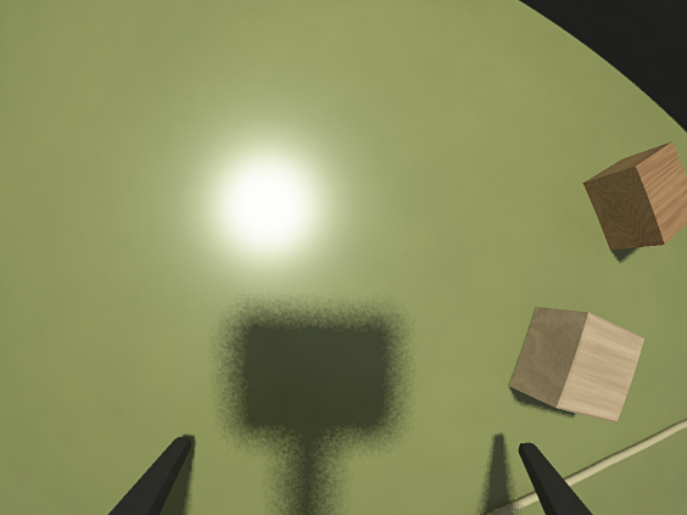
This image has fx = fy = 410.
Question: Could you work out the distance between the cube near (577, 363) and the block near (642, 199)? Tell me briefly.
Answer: The distance is about 2.5 inches.

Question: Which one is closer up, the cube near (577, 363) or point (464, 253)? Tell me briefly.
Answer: Pretty sure it's the cube near (577, 363).

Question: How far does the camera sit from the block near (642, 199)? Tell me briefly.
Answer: That's 4.5 inches.

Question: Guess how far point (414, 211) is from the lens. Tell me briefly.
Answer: It's about 5.2 inches away.

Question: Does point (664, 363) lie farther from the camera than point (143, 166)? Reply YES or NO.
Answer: YES

